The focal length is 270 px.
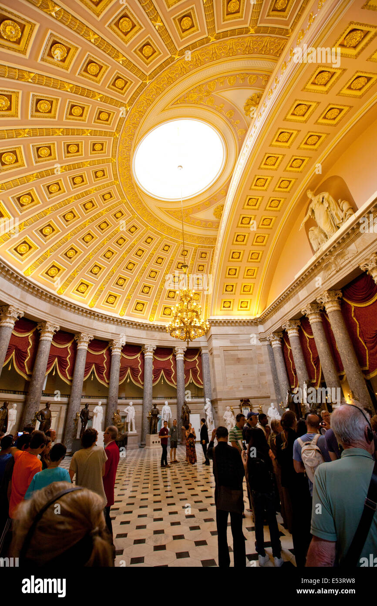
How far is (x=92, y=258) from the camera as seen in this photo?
15148 millimetres

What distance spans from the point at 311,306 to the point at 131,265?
1062 cm

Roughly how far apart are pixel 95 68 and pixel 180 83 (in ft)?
9.46

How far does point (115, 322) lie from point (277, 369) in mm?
10027

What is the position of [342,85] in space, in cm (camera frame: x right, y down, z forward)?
(530, -749, 923)

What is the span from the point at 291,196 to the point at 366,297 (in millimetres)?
6621

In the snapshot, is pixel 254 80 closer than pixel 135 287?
Yes

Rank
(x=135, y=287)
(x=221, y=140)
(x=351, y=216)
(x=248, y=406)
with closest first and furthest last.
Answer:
(x=351, y=216) < (x=221, y=140) < (x=248, y=406) < (x=135, y=287)

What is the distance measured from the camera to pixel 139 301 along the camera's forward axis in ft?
59.0

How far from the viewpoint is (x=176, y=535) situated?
4.02 m

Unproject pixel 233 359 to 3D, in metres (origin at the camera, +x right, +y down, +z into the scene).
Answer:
(2.76, 3.43, 16.41)

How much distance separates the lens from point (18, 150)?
9492 mm

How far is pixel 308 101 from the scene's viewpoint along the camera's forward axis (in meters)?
9.67

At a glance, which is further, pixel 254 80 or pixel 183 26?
pixel 254 80

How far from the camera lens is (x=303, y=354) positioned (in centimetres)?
1327

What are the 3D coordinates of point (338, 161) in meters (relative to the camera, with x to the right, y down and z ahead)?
(6.38, -6.05, 11.43)

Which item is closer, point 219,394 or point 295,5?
point 295,5

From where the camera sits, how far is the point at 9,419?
11.7 metres

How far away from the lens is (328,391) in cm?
1031

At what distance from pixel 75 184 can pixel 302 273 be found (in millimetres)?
10954

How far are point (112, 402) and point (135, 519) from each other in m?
11.0

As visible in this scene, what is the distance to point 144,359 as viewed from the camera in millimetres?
17453

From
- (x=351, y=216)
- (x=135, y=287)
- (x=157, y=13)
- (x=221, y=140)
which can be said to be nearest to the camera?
(x=157, y=13)
